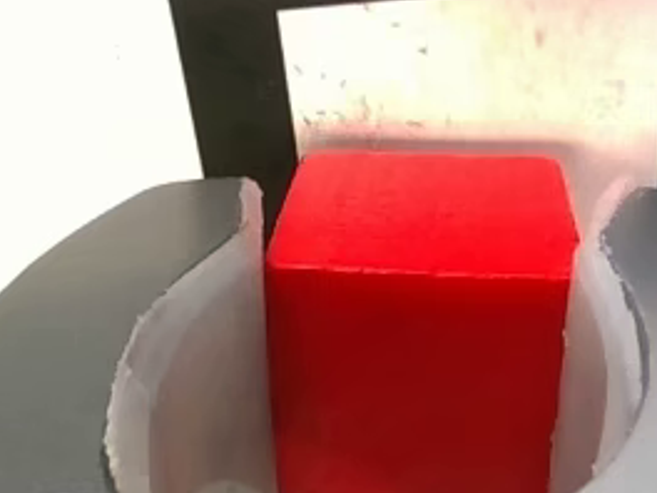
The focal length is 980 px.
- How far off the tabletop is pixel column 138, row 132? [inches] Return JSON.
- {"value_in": 0.0}
